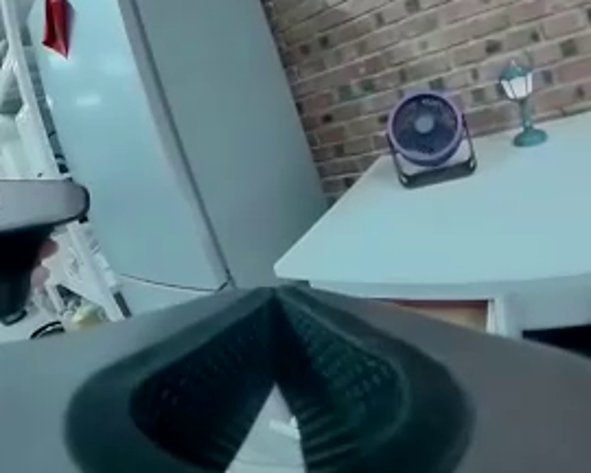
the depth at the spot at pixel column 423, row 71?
80.2 cm
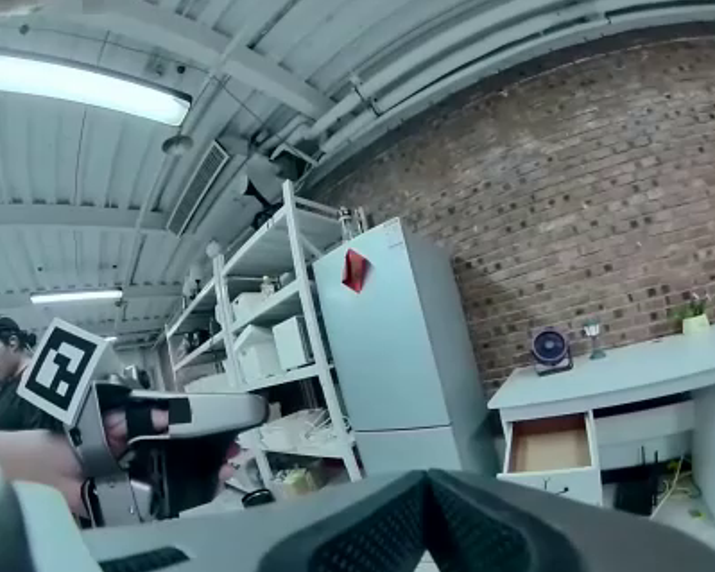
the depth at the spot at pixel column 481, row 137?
144.8 cm
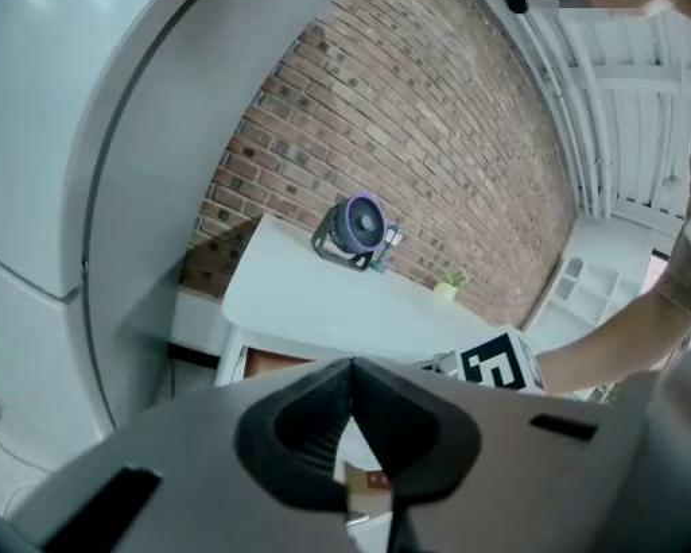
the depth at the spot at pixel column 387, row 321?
34.0 cm
